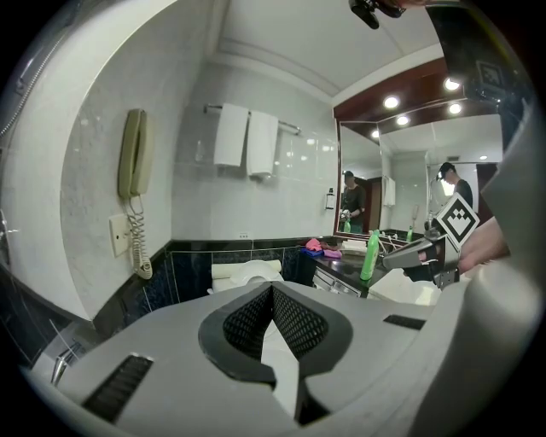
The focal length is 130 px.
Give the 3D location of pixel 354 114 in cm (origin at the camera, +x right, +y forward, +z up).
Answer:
(74.7, 84.6, 91.2)

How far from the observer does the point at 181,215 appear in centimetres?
59.7

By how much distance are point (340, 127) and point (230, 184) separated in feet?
3.723

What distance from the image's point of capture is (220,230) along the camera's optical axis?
2.256 ft

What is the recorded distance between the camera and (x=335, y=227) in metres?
1.028

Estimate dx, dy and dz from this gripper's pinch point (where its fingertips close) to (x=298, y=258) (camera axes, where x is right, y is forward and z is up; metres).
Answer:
(0.197, 0.807, -0.249)

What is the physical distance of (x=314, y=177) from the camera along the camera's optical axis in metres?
0.903

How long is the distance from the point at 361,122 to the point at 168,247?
175.7 cm

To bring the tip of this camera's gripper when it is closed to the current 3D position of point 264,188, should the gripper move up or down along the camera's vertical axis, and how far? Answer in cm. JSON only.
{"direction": "up", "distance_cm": 22.8}

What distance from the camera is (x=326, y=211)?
980mm

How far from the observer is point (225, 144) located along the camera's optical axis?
1.838 feet

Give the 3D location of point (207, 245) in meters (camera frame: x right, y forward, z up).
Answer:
(-0.346, 0.666, -0.156)

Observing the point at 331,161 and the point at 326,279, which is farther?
the point at 331,161

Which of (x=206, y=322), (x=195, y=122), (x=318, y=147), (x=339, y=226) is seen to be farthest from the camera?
(x=339, y=226)

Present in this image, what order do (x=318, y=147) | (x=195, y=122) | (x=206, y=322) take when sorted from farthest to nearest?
(x=318, y=147), (x=195, y=122), (x=206, y=322)

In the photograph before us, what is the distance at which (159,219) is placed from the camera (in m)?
0.452

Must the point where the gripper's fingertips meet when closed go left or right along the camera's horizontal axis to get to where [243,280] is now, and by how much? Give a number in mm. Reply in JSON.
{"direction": "left", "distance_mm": 125}

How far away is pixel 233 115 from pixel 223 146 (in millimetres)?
191

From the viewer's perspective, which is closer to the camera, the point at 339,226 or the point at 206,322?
the point at 206,322

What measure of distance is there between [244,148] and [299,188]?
44.1 centimetres

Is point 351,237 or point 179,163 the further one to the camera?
point 351,237

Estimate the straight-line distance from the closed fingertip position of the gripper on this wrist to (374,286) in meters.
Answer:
0.602

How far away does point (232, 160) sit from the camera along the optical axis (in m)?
0.577

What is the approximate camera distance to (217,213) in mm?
673

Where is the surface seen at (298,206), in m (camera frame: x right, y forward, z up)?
(0.190, 0.870, 0.077)

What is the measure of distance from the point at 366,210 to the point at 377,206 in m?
0.114

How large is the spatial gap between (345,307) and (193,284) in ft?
2.771
